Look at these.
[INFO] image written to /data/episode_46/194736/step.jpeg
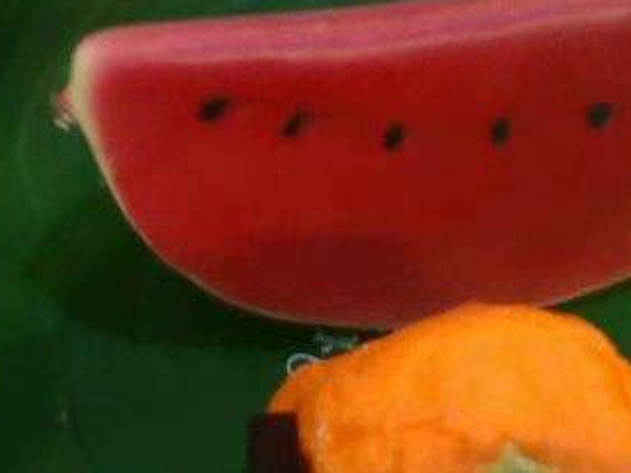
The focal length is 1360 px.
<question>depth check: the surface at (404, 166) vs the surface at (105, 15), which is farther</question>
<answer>the surface at (105, 15)</answer>
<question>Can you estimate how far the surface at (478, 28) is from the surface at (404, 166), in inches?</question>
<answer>1.2 inches</answer>
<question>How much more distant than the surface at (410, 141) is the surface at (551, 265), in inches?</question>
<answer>1.6 inches</answer>
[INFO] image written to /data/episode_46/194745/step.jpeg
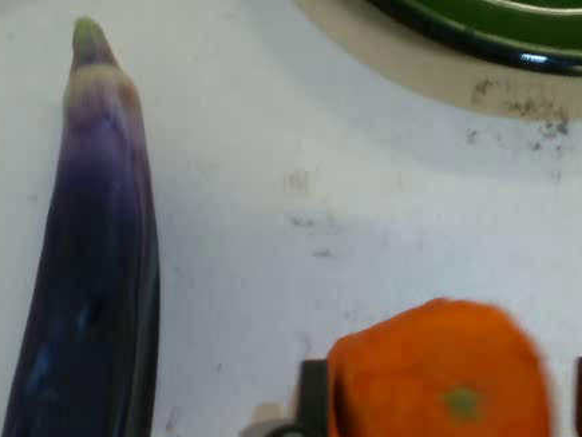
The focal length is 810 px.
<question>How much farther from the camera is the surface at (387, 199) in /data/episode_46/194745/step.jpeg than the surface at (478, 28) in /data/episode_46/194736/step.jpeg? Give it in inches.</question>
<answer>3.1 inches</answer>
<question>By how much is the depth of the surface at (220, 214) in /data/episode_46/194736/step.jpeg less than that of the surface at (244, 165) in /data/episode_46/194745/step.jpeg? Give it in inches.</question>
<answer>2.3 inches</answer>
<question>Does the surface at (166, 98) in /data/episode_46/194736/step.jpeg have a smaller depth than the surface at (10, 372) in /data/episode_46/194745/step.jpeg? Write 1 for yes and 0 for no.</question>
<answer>1</answer>
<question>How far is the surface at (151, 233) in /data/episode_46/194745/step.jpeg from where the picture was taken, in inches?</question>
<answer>10.1 inches</answer>
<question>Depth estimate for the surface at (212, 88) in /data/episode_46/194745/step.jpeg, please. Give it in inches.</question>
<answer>11.3 inches</answer>
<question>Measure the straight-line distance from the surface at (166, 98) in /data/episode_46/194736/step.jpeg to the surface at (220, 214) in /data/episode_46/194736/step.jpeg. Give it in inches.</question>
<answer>1.2 inches</answer>
